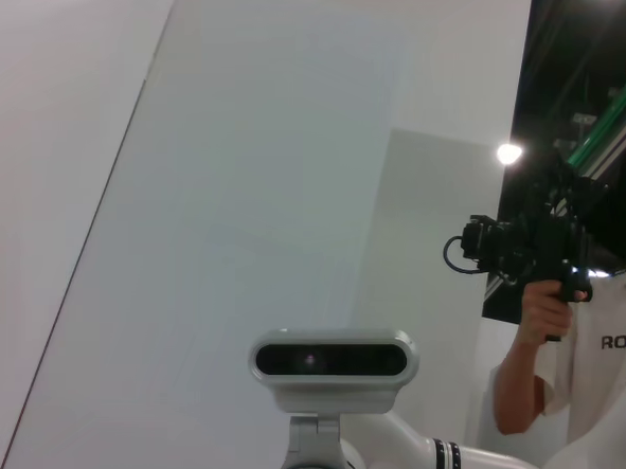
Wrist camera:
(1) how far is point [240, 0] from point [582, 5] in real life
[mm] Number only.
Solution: 3826
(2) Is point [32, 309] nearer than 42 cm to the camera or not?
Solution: No.
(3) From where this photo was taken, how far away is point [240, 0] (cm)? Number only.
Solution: 106.6
